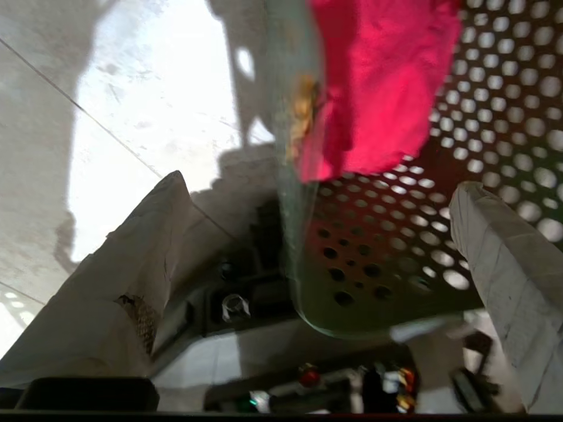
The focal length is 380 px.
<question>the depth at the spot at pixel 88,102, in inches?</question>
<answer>20.0 in</answer>
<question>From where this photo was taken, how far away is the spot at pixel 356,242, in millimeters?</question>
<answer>386 mm</answer>
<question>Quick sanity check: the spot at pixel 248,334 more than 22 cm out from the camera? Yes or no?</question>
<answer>yes</answer>
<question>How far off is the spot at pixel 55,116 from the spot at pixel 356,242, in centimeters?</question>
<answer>44.1 cm</answer>
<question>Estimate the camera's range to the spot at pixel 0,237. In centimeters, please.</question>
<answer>59.9 cm</answer>
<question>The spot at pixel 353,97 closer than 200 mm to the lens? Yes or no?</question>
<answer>no</answer>
